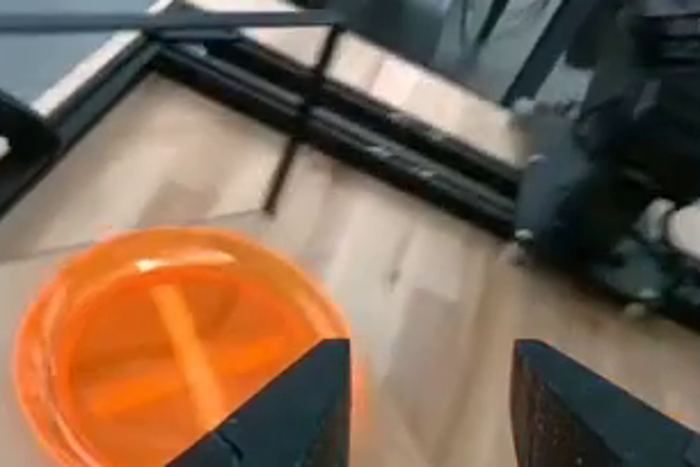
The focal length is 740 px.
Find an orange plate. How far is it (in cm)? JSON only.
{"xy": [177, 314], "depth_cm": 37.1}
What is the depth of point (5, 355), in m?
0.332
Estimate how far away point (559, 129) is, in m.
0.687
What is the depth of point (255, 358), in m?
0.371
